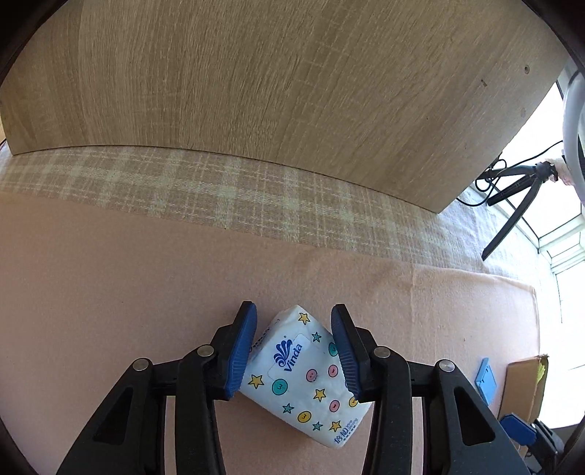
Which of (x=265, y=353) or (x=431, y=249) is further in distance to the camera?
(x=431, y=249)

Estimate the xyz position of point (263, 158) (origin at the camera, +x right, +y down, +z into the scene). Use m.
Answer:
(-0.025, -0.075, 0.176)

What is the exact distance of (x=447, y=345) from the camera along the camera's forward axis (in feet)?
0.566

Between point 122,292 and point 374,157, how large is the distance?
215 mm

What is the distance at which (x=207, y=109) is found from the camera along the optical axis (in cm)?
13.2

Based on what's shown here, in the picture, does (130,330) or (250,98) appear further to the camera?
(250,98)

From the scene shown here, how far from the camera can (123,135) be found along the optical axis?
131mm

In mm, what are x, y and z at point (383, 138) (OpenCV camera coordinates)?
(72, -89, 157)

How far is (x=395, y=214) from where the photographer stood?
0.693ft

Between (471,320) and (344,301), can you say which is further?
(471,320)

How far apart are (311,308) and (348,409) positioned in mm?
70

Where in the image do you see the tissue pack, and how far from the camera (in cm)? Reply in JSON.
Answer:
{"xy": [307, 373], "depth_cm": 10.1}

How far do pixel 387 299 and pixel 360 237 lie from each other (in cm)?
5.6

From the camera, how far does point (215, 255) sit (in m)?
0.137

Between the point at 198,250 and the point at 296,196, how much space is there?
0.087 m

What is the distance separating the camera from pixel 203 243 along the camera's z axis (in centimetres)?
13.7

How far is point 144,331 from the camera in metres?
0.105

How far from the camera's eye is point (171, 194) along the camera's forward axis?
143 mm
